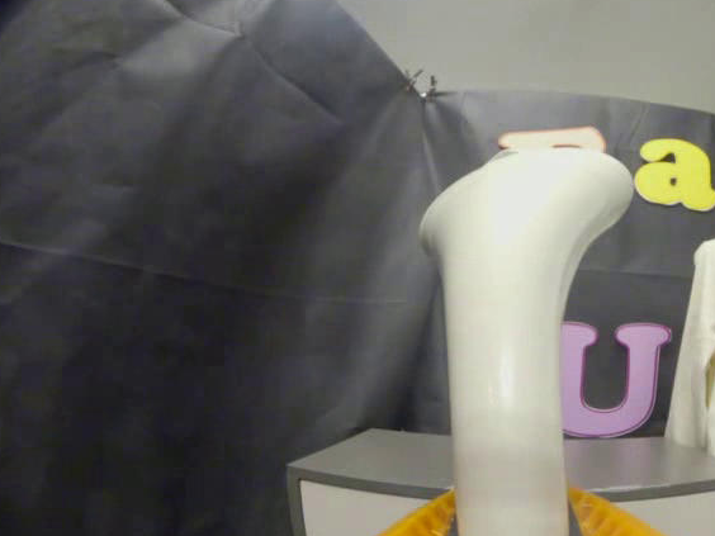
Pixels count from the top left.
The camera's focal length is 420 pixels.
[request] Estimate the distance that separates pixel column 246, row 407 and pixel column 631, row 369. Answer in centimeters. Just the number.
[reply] 73.8
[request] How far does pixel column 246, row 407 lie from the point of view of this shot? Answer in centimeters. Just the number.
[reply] 53.1
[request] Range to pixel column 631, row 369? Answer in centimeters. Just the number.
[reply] 69.2
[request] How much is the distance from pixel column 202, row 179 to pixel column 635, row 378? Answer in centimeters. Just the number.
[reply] 87.9
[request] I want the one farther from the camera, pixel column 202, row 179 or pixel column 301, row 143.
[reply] pixel column 301, row 143
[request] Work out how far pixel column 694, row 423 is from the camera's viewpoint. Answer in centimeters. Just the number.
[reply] 39.9
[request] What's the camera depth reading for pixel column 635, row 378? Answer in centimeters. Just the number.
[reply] 68.2
